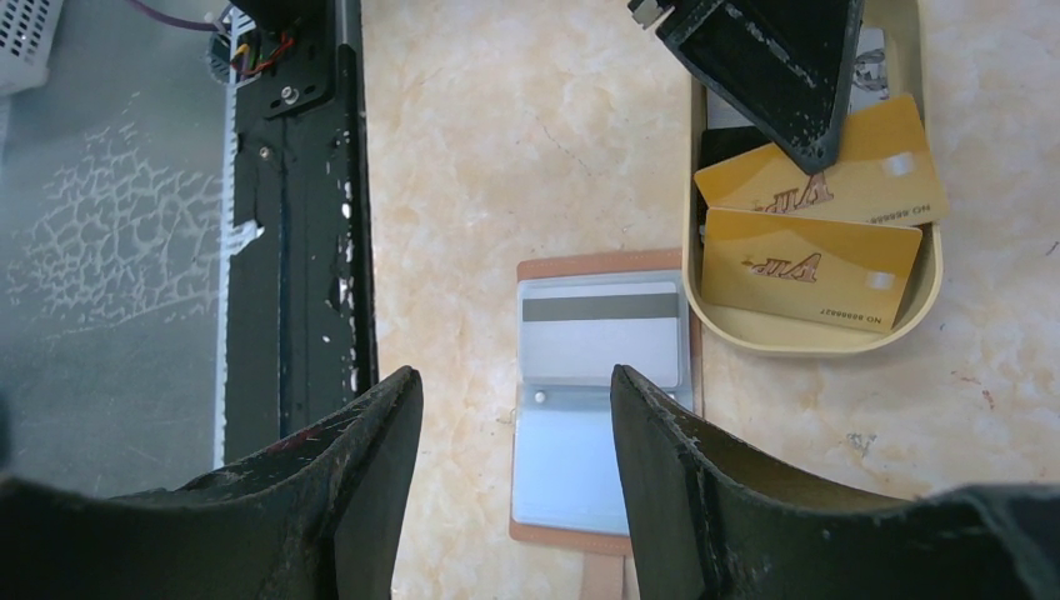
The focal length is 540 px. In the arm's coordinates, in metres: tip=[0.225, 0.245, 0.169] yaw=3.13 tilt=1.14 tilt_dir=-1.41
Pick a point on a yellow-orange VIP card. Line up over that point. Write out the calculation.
Yellow-orange VIP card: at (811, 269)
Going straight down, the gripper lands at: (622, 405)
Gap right in the picture ≈ 0.096 m
Gap up in the picture ≈ 0.059 m
Picture right, in the arm's axes = (cos(yaw), sin(yaw)) = (cos(3.13), sin(3.13)) = (-1.000, 0.012)
Picture up, in the arm's axes = (-sin(yaw), cos(yaw)) = (-0.012, -1.000)
Move = gap right × picture right + gap up × picture up = 0.096 × (-1.000, 0.012) + 0.059 × (-0.012, -1.000) = (-0.097, -0.058) m
Goal = tip + move = (0.225, 0.245) + (-0.097, -0.058) = (0.128, 0.187) m
Length of the move = √((-0.097)² + (-0.058)²) = 0.113 m
Lined up before the move (within 0.02 m)? 0.113 ≥ 0.02, so no
